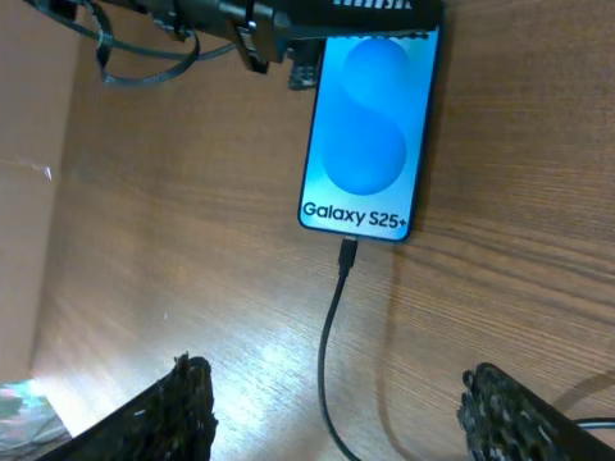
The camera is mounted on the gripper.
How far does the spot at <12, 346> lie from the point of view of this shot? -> ~83.4 cm.
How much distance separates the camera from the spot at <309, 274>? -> ~33.5 cm.
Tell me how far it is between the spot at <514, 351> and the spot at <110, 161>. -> ~63.0 cm.
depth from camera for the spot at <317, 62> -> ~29.0 cm.
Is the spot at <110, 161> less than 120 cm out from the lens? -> Yes.
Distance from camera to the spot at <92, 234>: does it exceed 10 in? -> Yes.
